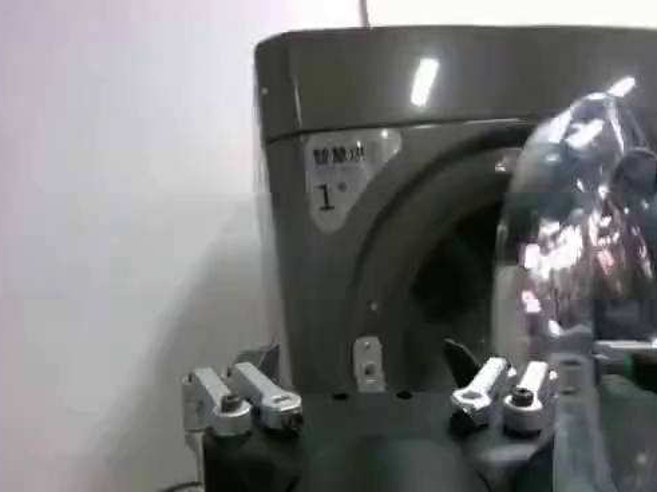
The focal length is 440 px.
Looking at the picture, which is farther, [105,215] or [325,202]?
[105,215]

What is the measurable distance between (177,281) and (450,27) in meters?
0.990

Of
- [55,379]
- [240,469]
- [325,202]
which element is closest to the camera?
[240,469]

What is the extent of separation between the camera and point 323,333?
0.541 meters

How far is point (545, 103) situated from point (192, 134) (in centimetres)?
104.0

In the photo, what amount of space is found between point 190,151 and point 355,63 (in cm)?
89.1

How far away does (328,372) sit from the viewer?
0.535m

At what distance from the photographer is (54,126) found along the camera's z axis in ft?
4.158

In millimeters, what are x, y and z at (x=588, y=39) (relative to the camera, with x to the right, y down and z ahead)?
(390, -311, 648)

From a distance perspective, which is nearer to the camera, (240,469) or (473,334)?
(240,469)

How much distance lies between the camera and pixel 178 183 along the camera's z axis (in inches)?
52.18

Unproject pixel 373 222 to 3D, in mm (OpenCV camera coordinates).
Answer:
(58, -29, 556)

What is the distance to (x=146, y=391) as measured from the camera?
1210 millimetres

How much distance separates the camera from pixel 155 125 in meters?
1.332

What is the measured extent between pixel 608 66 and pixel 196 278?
1.097m

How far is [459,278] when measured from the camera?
0.582m

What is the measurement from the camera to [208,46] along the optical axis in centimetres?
137.2

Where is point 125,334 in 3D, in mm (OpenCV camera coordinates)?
(-554, 243, 1222)

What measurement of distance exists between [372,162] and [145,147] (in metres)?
0.978

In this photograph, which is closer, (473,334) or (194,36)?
(473,334)

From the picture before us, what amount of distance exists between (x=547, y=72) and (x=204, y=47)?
3.544 ft

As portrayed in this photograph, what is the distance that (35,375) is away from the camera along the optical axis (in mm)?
1154

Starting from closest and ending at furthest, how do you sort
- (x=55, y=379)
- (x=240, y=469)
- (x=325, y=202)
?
(x=240, y=469)
(x=325, y=202)
(x=55, y=379)
